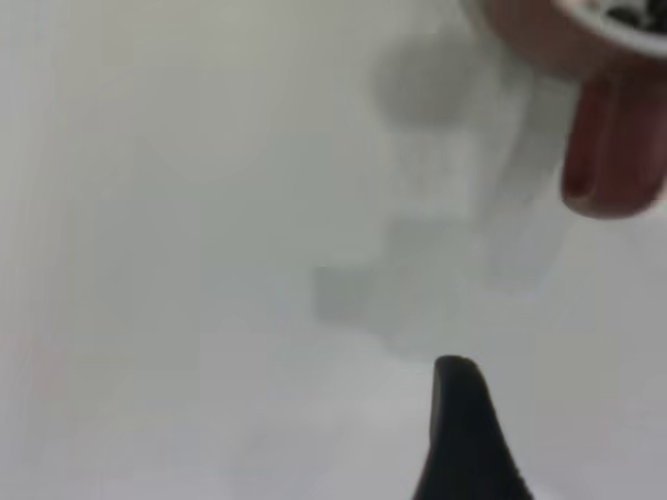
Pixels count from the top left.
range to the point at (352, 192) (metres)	0.255
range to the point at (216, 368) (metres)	0.289
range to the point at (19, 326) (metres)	0.305
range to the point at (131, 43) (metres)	0.258
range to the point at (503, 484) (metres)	0.084
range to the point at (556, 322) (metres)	0.252
